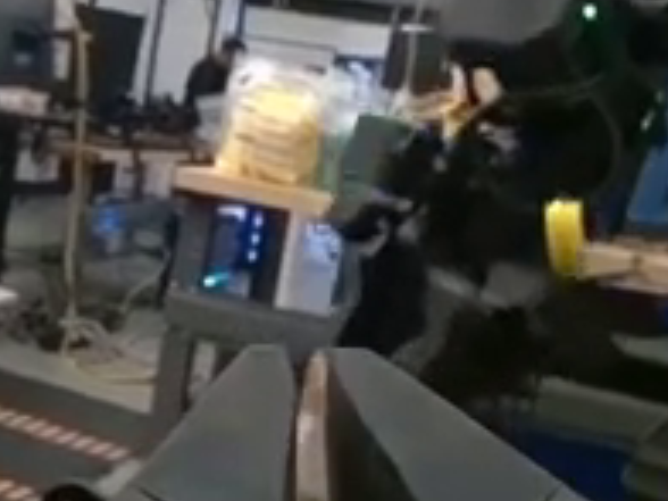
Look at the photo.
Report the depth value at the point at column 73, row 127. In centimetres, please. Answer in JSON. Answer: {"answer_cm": 449.4}
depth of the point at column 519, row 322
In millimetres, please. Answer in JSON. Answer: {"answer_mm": 468}
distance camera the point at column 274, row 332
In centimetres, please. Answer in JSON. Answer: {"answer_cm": 246.6}
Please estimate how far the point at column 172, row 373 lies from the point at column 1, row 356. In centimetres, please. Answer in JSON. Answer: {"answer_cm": 168.6}
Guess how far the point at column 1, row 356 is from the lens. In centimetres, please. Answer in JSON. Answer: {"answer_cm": 407.4}
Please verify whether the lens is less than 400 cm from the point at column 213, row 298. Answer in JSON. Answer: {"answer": true}
